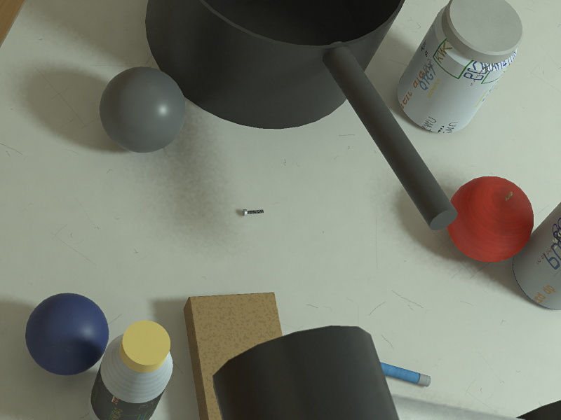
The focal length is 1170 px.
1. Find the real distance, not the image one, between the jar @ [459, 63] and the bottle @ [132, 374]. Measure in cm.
38
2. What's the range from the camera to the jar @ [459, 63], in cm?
93
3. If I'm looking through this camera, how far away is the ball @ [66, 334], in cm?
78
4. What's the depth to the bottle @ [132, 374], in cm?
73
